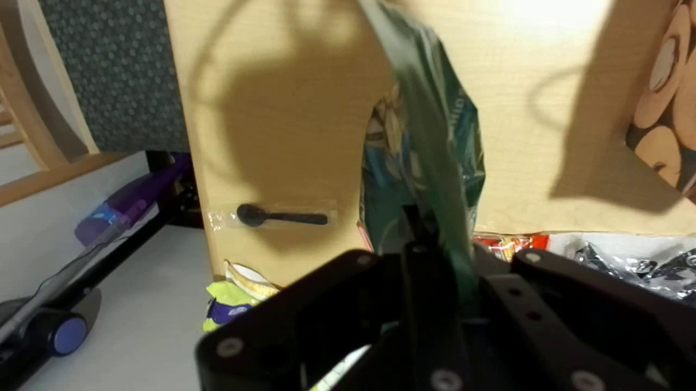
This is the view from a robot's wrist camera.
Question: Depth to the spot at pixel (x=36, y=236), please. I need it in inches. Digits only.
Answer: 36.9

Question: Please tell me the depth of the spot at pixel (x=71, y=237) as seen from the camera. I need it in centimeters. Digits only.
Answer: 105.3

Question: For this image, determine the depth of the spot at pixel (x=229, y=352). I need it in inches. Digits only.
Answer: 3.3

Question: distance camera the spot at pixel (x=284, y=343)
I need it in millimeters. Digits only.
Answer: 89

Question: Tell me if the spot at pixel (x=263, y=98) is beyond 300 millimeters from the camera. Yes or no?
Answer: Yes.

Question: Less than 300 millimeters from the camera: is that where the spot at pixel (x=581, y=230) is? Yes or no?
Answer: No.

